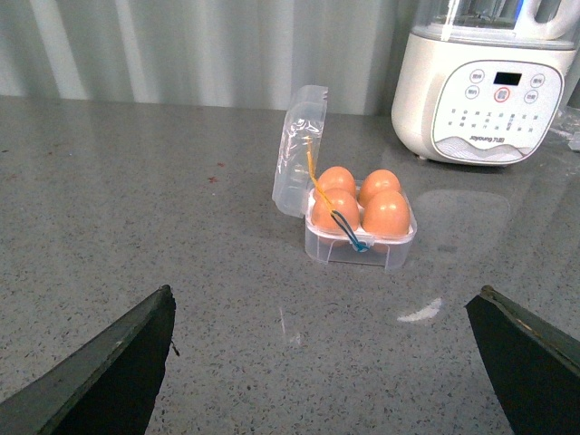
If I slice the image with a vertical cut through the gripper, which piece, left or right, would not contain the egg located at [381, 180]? Left.
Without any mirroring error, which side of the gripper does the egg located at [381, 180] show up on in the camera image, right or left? Right.
